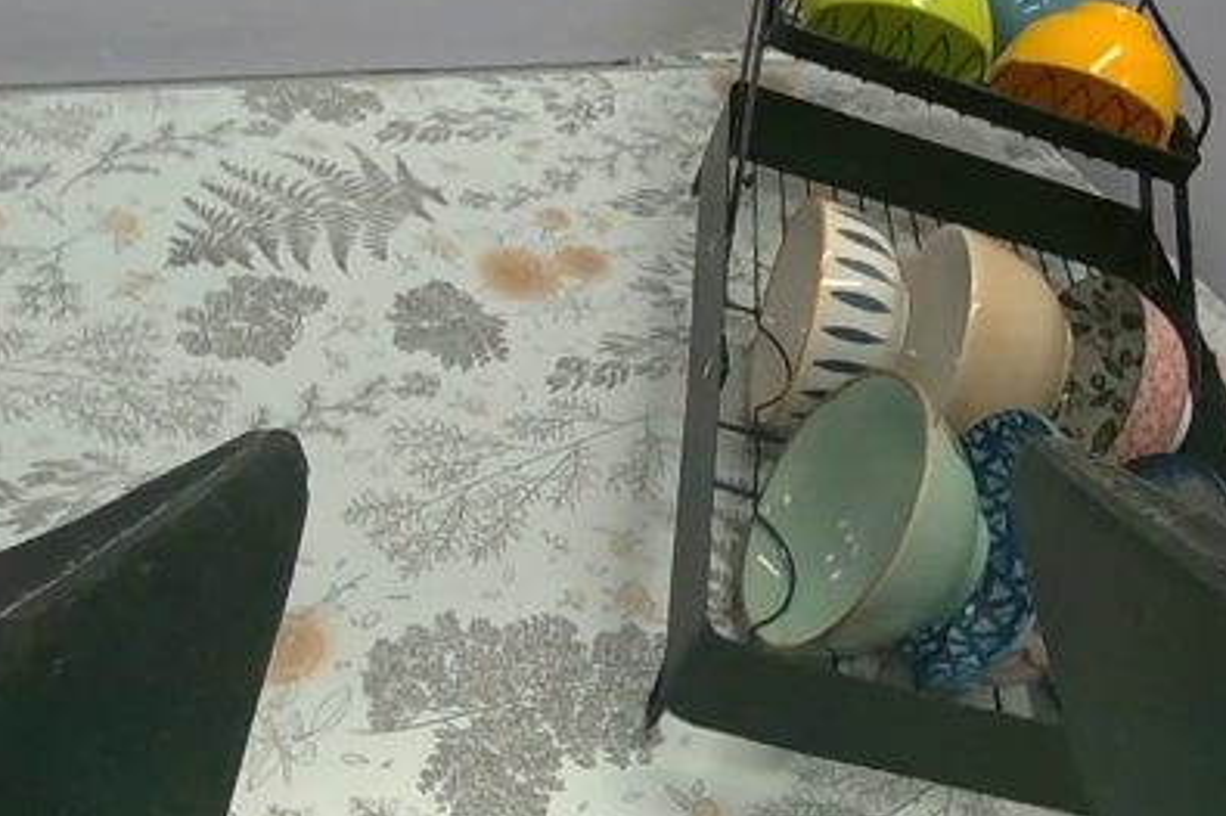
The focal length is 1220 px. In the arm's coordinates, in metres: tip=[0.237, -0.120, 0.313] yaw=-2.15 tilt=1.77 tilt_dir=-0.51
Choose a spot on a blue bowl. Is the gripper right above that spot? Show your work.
Blue bowl: at (951, 653)
Where the gripper would land: below the image
Error right in the image ~ 0.191 m
Error up in the image ~ 0.181 m
Image right, in the arm's axes = (cos(yaw), sin(yaw)) = (cos(-2.15), sin(-2.15)) = (-0.547, -0.837)
Image up, in the arm's axes = (-sin(yaw), cos(yaw)) = (0.837, -0.547)
Move = error right * image right + error up * image up = 0.191 * (-0.547, -0.837) + 0.181 * (0.837, -0.547) = (0.047, -0.259) m
Target = tip + move = (0.237, -0.120) + (0.047, -0.259) = (0.284, -0.379) m
Length of the move = sqrt(0.047**2 + (-0.259)**2) = 0.263 m
Lined up (within 0.02 m)? 0.263 >= 0.02, so no
